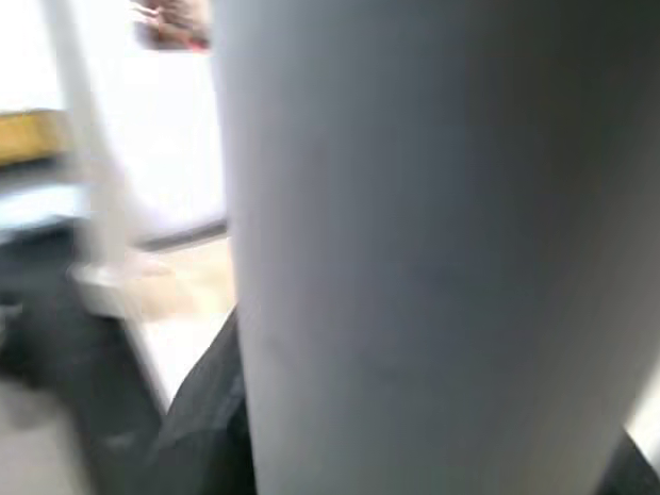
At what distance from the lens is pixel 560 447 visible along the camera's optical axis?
61mm

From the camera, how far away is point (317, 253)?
51mm

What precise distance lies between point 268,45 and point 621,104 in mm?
35

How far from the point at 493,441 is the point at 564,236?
0.03 m

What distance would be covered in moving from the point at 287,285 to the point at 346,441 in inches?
0.97

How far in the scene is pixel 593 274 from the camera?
4.8 cm

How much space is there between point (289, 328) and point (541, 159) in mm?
36

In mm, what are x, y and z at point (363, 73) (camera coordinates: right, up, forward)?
(3, 17, 42)

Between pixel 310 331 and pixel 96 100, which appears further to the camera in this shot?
pixel 96 100

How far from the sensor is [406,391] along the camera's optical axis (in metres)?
0.06

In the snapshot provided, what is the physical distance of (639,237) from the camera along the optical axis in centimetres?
4.8

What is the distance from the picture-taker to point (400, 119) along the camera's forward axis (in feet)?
0.14

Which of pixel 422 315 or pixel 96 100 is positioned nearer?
pixel 422 315

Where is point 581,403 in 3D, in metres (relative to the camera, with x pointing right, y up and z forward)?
(0.034, -0.021, 0.058)

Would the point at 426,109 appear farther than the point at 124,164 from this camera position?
No

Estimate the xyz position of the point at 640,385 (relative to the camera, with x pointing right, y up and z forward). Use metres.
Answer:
(0.046, -0.020, 0.064)

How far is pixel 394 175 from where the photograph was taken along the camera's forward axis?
4.4cm

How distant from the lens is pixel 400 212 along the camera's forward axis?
46mm

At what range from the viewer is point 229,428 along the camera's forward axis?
0.06 m

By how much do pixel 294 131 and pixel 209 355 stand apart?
42mm
